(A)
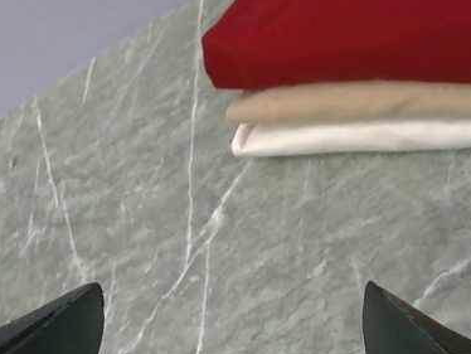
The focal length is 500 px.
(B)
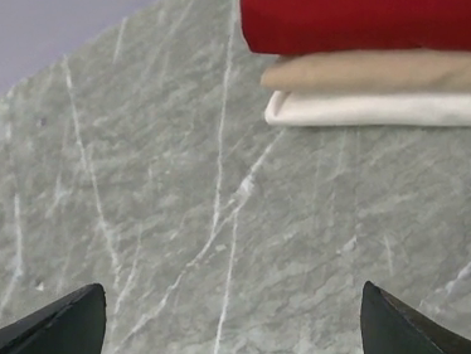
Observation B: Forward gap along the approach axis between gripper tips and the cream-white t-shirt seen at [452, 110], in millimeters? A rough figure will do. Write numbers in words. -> One hundred ninety-one millimetres.
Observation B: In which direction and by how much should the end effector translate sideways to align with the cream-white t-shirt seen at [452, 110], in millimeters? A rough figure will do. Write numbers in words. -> Right by one hundred thirty-nine millimetres.
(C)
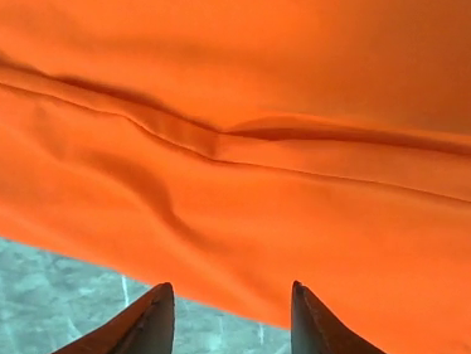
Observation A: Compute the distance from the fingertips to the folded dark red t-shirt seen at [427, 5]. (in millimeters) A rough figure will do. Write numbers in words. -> Two hundred thirty-eight millimetres.
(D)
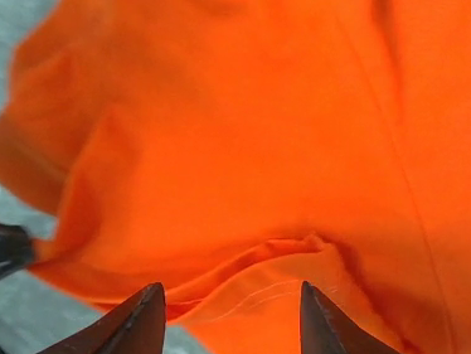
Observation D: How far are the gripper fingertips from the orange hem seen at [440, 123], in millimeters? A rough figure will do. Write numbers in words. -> Eighty-four millimetres.
